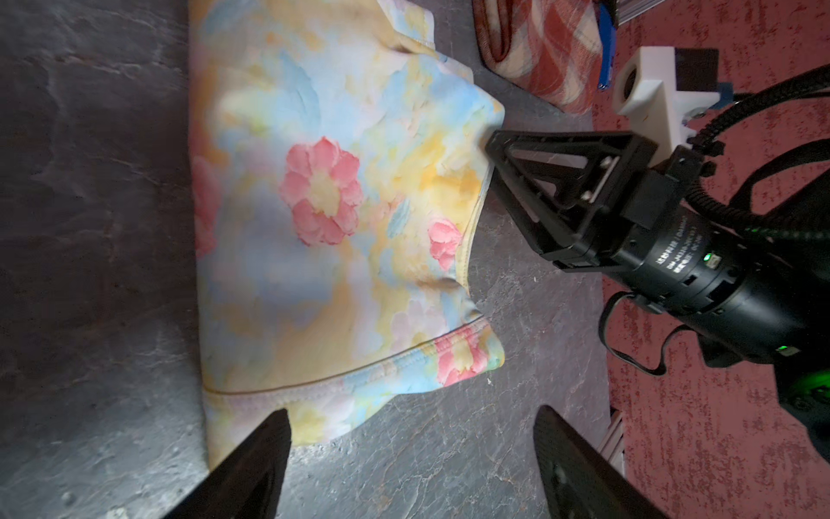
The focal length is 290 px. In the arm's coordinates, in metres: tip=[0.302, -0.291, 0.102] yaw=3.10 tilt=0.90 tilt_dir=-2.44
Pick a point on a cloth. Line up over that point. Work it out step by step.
Cloth: at (341, 125)
Going straight down, the gripper lands at: (332, 387)
Gap right in the image ≈ 0.005 m
Gap up in the image ≈ 0.119 m
Image right, in the arm's axes = (cos(yaw), sin(yaw)) = (cos(3.10), sin(3.10)) = (-0.999, 0.042)
Image up, in the arm's axes = (-sin(yaw), cos(yaw)) = (-0.042, -0.999)
Move = gap right × image right + gap up × image up = 0.005 × (-0.999, 0.042) + 0.119 × (-0.042, -0.999) = (-0.010, -0.119) m
New position = tip + move = (0.302, -0.291) + (-0.010, -0.119) = (0.292, -0.410) m
Length of the move = √((-0.010)² + (-0.119)²) = 0.119 m
Lined up already (within 0.02 m)? 0.119 ≥ 0.02, so no
